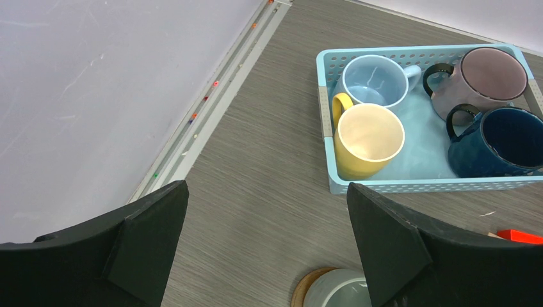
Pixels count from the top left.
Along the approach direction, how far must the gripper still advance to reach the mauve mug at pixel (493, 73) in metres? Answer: 0.247 meters in the pointing direction.
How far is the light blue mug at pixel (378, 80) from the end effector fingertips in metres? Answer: Looks like 0.343 meters.
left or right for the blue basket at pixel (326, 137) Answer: My answer: right.
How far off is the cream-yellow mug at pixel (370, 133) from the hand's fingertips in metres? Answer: Approximately 0.236 meters.
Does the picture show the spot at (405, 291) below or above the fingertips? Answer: In the picture, the spot at (405, 291) is below the fingertips.
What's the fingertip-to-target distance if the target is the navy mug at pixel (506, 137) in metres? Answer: Roughly 0.413 meters.
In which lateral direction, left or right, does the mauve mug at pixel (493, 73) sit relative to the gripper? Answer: It's right for the mauve mug at pixel (493, 73).
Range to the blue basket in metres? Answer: The camera is 0.352 meters from the blue basket.
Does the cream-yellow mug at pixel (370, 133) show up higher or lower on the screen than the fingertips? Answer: In the camera image, the cream-yellow mug at pixel (370, 133) appears higher than the fingertips.
